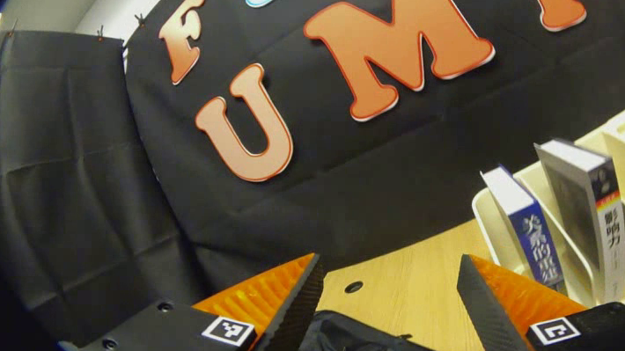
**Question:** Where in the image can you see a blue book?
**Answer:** (x=528, y=235)

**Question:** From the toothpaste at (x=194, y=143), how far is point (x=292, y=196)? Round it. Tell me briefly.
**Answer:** I don't see the toothpaste anywhere in the frame.

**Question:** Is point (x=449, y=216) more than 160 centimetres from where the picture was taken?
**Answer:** no

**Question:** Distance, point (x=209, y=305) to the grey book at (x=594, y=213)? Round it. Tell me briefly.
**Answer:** Estimated: 32 centimetres.

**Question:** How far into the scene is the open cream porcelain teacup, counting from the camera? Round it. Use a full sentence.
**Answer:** I'd need a view that shows the open cream porcelain teacup, and this one doesn't.

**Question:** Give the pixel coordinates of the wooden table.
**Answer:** (x=422, y=283)

